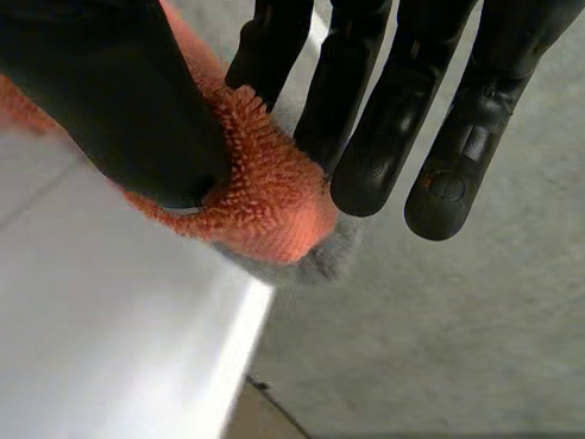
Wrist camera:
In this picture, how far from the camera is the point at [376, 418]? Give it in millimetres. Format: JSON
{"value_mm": 1108}

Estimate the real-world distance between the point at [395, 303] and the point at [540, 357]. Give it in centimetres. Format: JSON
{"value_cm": 29.5}

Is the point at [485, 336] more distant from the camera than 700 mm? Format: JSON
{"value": true}

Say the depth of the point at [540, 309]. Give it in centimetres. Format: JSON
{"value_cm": 82.0}

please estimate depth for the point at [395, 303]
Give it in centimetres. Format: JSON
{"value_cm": 88.8}

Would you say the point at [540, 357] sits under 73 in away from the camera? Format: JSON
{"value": true}

